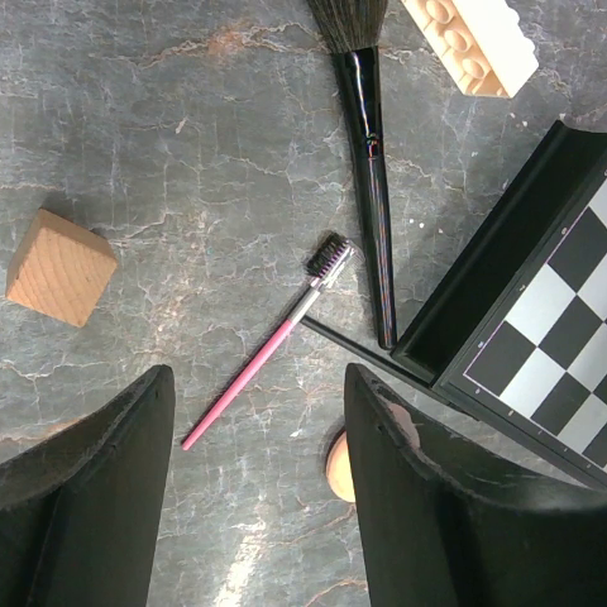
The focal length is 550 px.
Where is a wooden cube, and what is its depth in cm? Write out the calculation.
Pixel: (63, 264)
Endpoints: (17, 249), (102, 291)
Size in the image = sqrt((102 - 17)^2 + (291 - 249)^2) = 95 px
True size ≈ 3.3 cm
Depth = focal length * true size / size in the image = 550 * 3.3 / 95 = 19.1 cm
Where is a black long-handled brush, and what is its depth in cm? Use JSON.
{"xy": [339, 28], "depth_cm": 22.0}
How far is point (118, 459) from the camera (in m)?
0.089
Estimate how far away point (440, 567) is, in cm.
6.7
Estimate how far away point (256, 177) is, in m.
0.242
